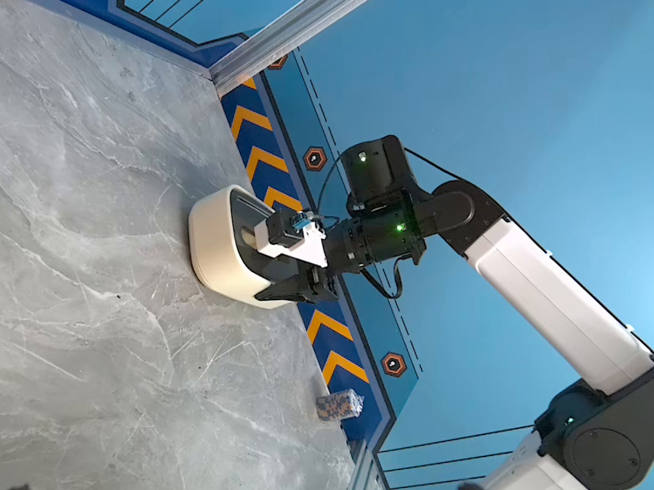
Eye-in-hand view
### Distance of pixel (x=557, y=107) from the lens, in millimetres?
Estimated at 724 mm.

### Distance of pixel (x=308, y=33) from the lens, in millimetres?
Estimated at 800 mm.

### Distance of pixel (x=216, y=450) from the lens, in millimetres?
Estimated at 443 mm.

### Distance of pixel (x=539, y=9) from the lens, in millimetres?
Estimated at 717 mm.

